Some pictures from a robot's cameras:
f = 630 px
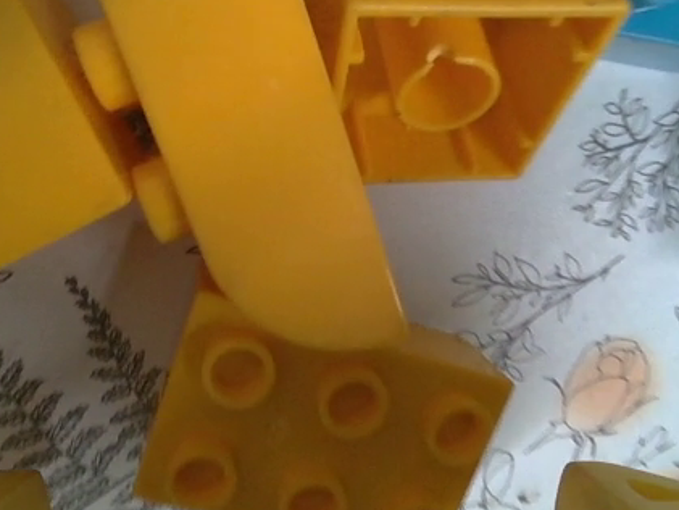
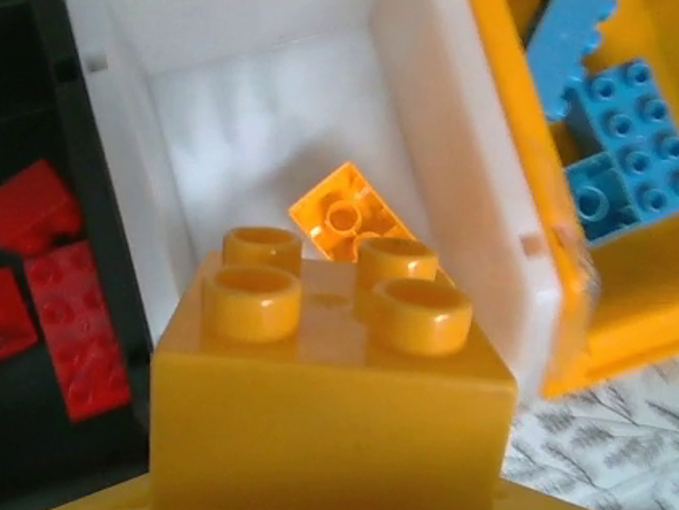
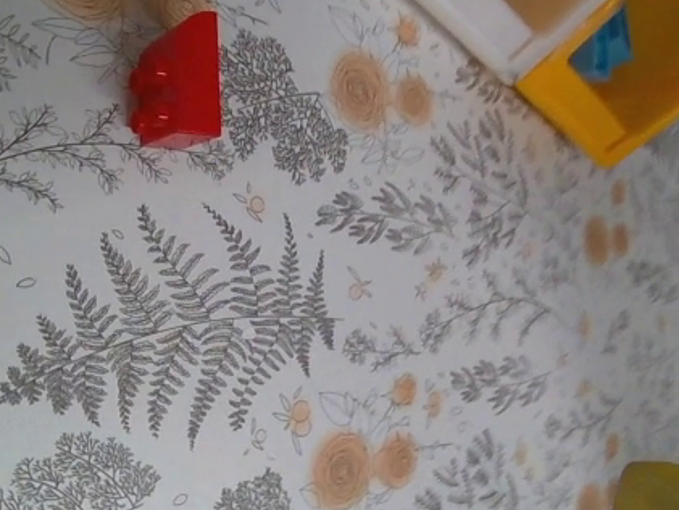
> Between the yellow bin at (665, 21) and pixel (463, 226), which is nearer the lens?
pixel (463, 226)
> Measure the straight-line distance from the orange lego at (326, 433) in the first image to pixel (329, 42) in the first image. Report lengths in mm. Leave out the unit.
50
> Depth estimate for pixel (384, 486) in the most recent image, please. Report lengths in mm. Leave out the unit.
335
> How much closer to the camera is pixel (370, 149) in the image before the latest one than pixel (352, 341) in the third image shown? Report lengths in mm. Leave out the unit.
53
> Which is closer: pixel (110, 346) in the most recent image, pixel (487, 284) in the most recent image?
pixel (110, 346) in the most recent image
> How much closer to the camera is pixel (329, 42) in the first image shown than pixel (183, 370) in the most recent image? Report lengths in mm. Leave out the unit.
184
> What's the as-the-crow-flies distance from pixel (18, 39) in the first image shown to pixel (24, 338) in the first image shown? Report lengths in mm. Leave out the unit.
54
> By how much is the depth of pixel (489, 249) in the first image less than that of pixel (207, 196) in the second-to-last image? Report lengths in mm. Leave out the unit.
153
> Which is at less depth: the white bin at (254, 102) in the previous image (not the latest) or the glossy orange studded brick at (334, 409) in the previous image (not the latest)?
glossy orange studded brick
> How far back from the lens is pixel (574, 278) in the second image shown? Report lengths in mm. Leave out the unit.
190
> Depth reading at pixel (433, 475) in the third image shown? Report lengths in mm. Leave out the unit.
362
